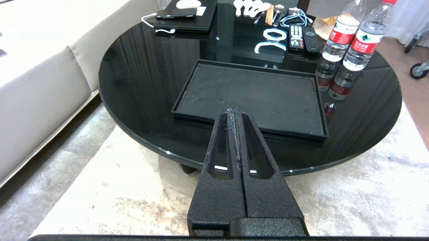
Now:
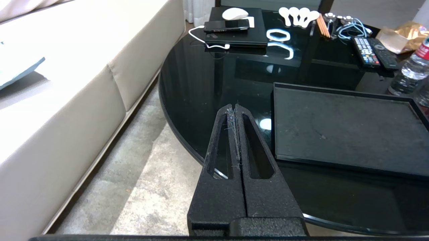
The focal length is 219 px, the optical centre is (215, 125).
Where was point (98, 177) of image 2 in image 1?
[62, 148]
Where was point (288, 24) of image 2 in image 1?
[238, 14]
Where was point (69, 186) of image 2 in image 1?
[26, 149]
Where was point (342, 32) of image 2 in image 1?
[285, 22]
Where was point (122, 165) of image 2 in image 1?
[85, 139]
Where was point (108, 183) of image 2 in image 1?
[70, 154]
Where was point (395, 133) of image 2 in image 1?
[287, 100]
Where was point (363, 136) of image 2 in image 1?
[257, 102]
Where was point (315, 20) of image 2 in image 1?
[265, 11]
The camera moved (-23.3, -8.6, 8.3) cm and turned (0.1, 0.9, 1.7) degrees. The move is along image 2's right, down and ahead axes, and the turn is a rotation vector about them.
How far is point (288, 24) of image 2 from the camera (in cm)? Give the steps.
In image 1: (238, 14)
Lens distortion: small
Without the rotation = (238, 14) rotated by (-0.1, -0.9, -1.7) degrees = (231, 14)
Disparity in x = 231 - 288 = -57 px
Pixels from centre = 231 - 215 = 16 px
Depth = (focal length * move right - pixels from centre * move ahead) / disparity = (219 * (-23.3) - 16 * 8.3) / (-57) = (-5102.7 - 132.8) / (-57) = -5235.5 / (-57) = 91.9 cm
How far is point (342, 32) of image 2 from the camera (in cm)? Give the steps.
In image 1: (285, 22)
Lens distortion: small
Without the rotation = (285, 22) rotated by (-0.1, -0.9, -1.7) degrees = (278, 21)
Disparity in x = 278 - 342 = -64 px
Pixels from centre = 278 - 215 = 63 px
Depth = (focal length * move right - pixels from centre * move ahead) / disparity = (219 * (-23.3) - 63 * 8.3) / (-64) = (-5102.7 - 522.9) / (-64) = -5625.6 / (-64) = 87.9 cm
